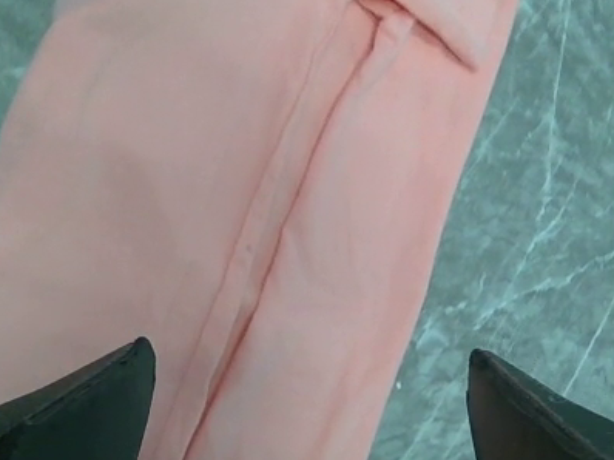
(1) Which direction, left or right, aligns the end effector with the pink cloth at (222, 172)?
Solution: left
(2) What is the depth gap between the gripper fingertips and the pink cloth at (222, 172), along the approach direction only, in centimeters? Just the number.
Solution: 13.8
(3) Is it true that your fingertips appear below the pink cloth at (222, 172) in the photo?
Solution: yes
